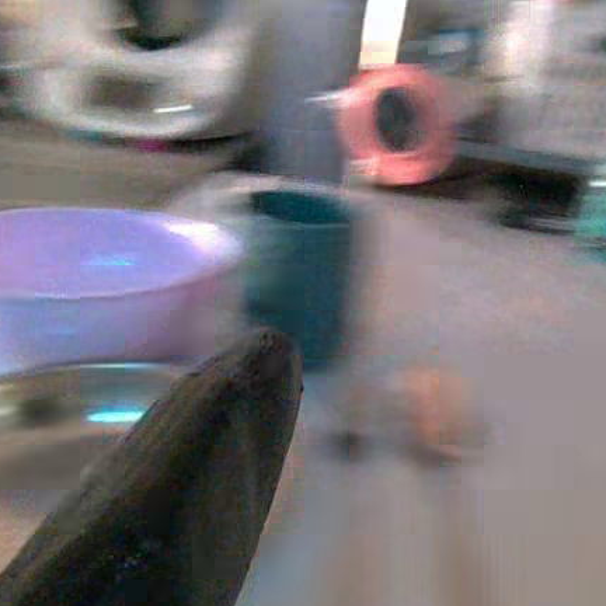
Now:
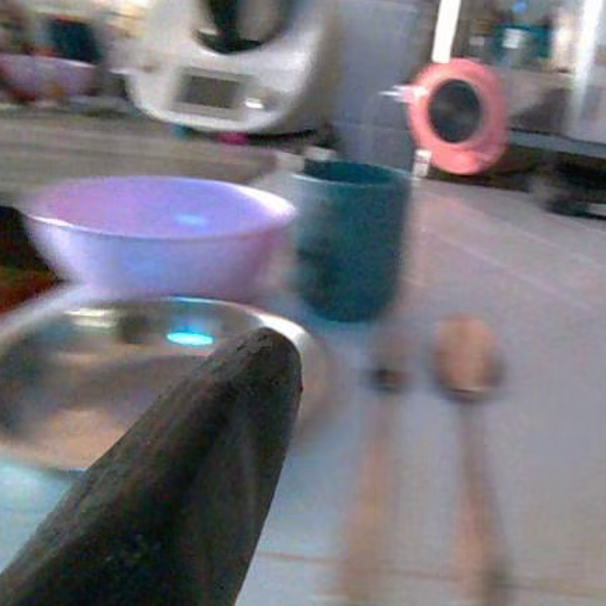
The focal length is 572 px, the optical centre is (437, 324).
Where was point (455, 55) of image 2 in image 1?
[399, 61]
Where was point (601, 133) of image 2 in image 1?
[545, 144]
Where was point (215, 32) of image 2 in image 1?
[123, 27]
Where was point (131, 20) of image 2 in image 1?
[22, 10]
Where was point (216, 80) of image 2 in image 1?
[127, 80]
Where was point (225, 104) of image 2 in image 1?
[139, 106]
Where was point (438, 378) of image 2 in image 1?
[407, 439]
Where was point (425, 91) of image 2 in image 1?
[366, 98]
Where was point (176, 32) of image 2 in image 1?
[77, 26]
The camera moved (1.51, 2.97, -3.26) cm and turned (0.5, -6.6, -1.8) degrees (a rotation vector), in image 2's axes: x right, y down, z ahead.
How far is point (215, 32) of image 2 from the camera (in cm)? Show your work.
In image 1: (123, 27)
Lens distortion: small
Without the rotation = (123, 27) rotated by (-0.5, 6.6, 1.8) degrees = (214, 41)
Shift in y = 41 − 32 = 9 px, too small to triangulate
Depth ≈ 86.7 cm
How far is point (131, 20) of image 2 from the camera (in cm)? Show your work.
In image 1: (22, 10)
Lens distortion: small
Without the rotation = (22, 10) rotated by (-0.5, 6.6, 1.8) degrees = (126, 27)
Shift in y = 27 − 20 = 7 px, too small to triangulate
Depth ≈ 102.1 cm
